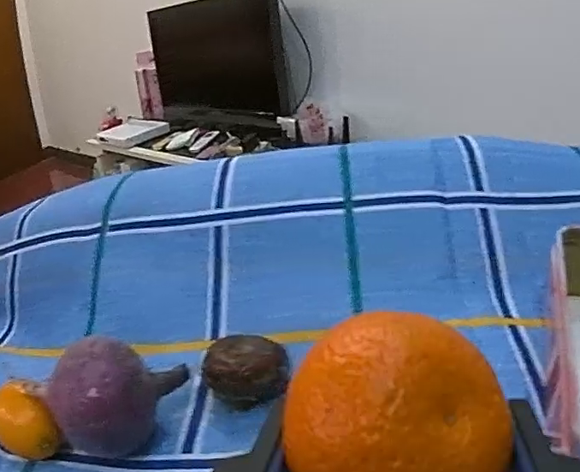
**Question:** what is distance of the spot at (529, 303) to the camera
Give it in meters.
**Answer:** 0.259 m.

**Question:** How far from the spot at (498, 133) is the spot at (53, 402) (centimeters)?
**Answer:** 136.3 cm.

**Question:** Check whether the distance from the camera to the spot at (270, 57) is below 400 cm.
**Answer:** Yes.

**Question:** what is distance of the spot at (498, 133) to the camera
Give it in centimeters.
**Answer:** 133.4 cm.

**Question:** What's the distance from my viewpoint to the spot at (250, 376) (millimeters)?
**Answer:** 218 mm.

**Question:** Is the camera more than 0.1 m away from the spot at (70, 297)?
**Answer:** Yes.

